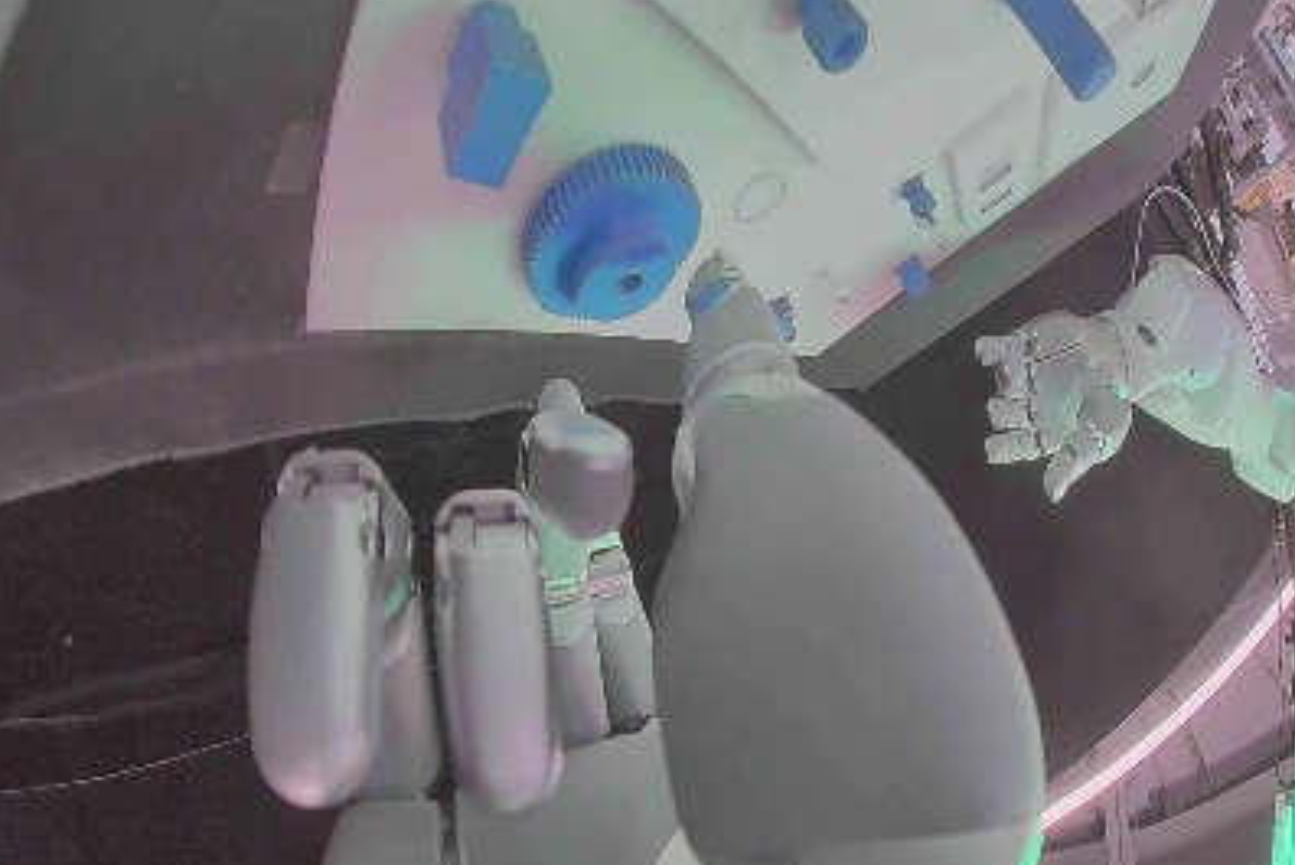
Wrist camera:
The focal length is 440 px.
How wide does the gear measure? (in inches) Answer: 2.3in
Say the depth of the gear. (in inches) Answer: It's 4.9in away.
